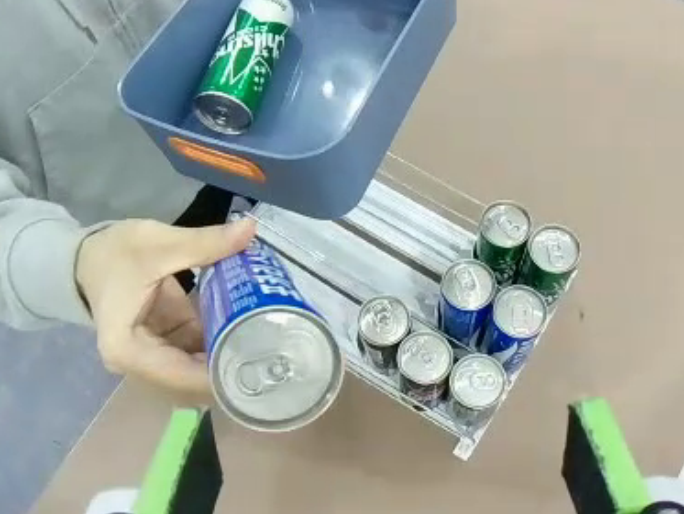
Q1. Tell me by how much the spot at (0, 118) is farther from the camera than the spot at (151, 364). Measure in inches.
A1. 6.9 inches

Q2. Guess how far the green can @ (246, 61) is from the lens. Measure in inches.
A2. 21.7 inches

Q3. Which is further into the scene, the spot at (143, 358) or the spot at (631, 212)?
A3. the spot at (631, 212)

